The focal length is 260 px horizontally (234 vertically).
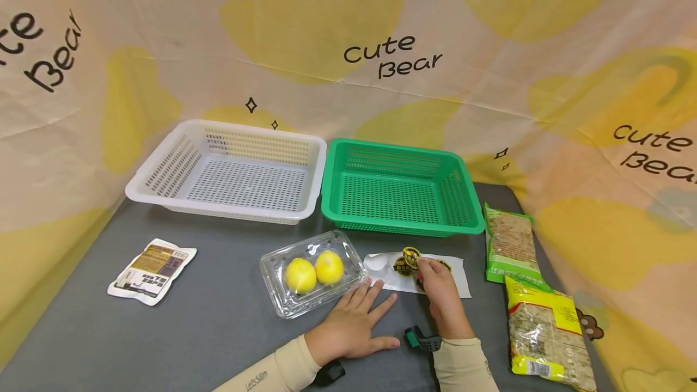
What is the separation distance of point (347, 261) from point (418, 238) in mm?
214

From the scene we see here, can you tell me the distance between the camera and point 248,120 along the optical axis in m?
0.63

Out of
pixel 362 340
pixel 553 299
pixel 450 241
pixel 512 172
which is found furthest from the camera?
pixel 512 172

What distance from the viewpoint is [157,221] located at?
553 mm

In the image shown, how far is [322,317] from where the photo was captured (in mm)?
484

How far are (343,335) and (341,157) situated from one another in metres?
0.44

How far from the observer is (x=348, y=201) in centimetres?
66.1

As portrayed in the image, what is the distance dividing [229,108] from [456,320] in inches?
26.08

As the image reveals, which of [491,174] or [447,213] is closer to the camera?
[447,213]

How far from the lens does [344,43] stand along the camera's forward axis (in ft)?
1.54

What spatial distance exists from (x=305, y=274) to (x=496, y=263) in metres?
0.43

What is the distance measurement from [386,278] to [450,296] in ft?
0.46

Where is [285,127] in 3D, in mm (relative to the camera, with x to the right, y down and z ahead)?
(-166, -189, 640)

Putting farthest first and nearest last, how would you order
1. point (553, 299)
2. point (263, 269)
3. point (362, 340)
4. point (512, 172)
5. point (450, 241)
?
point (512, 172) > point (450, 241) > point (553, 299) > point (263, 269) > point (362, 340)

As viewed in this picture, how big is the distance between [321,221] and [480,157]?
470 millimetres

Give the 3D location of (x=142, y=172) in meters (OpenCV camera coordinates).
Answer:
(-0.415, -0.051, 0.508)

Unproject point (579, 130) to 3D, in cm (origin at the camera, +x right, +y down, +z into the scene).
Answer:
(51.5, -16.4, 58.3)

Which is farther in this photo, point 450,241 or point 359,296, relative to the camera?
point 450,241

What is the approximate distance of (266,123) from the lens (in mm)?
634

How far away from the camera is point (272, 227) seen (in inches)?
23.36

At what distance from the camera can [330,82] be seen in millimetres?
531

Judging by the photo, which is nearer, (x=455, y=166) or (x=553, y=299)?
(x=553, y=299)

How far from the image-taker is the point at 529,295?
0.52 meters
